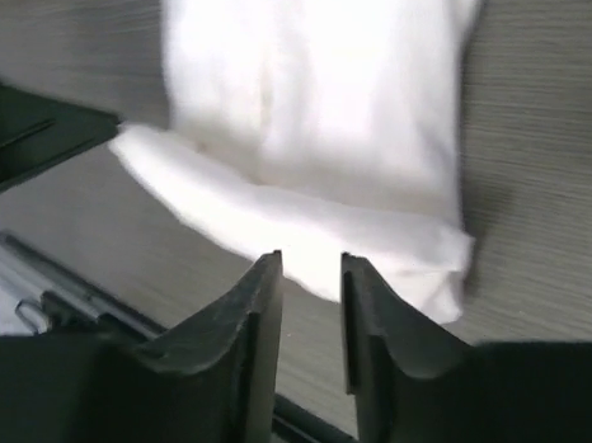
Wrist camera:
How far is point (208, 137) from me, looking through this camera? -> Maybe 329 millimeters.
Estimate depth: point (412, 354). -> 72 millimeters or so.
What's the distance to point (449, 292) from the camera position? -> Maybe 240 millimeters.
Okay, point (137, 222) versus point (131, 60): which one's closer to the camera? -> That's point (131, 60).
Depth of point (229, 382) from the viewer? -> About 69 millimeters.
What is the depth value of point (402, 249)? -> I'd estimate 222 millimeters.
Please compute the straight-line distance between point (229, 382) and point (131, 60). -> The distance is about 369 millimeters.
